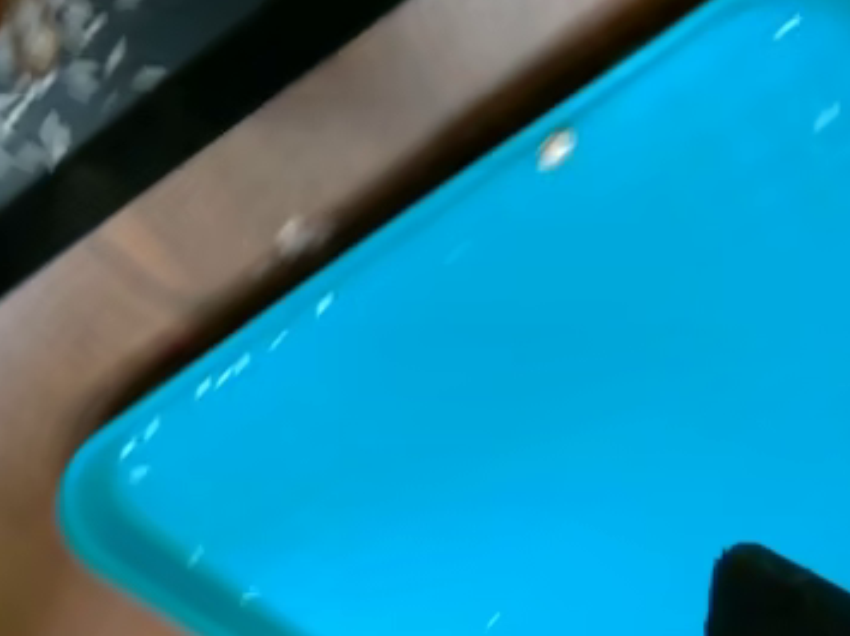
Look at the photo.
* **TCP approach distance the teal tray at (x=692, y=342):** 15 cm
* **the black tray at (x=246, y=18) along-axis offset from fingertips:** 13 cm
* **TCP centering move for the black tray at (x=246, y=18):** left: 2 cm, up: 5 cm
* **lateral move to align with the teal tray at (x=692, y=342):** right: 12 cm
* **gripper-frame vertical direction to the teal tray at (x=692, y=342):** down
